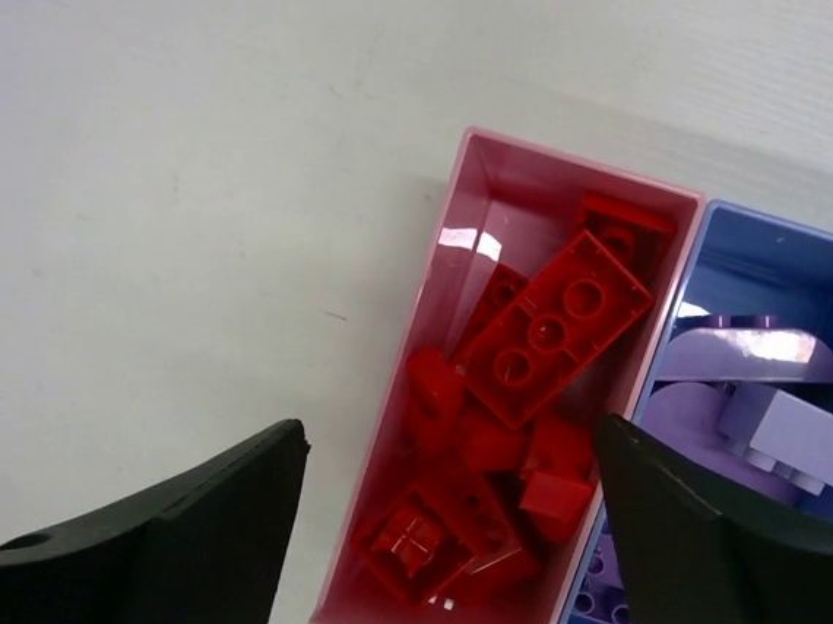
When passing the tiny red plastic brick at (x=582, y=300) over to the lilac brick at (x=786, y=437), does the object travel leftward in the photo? no
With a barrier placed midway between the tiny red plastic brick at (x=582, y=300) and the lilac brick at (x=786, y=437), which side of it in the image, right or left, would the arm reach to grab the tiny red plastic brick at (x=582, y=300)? left
